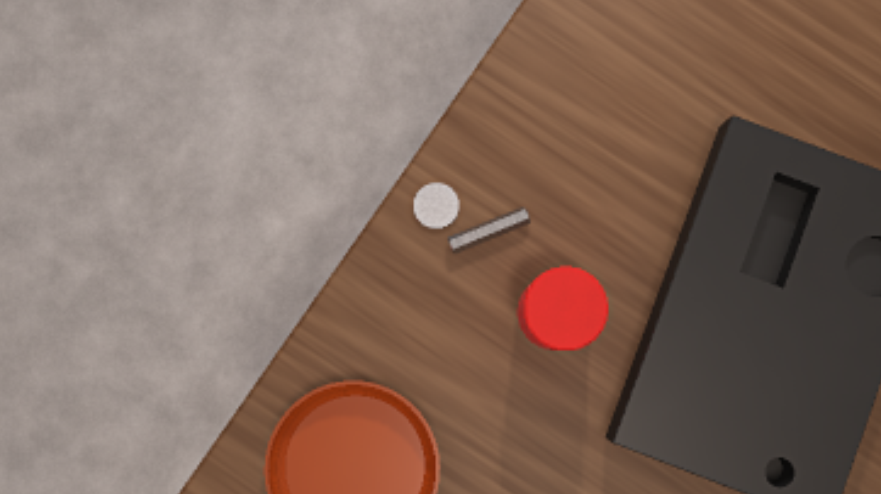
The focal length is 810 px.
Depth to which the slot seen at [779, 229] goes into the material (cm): 1.2
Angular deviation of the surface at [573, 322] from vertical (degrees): 90
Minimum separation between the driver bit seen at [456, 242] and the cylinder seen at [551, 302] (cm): 2.4
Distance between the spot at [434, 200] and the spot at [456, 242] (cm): 2.2
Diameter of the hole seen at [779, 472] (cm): 1.2
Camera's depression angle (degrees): 83
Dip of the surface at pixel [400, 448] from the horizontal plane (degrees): 0
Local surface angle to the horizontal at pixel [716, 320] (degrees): 0
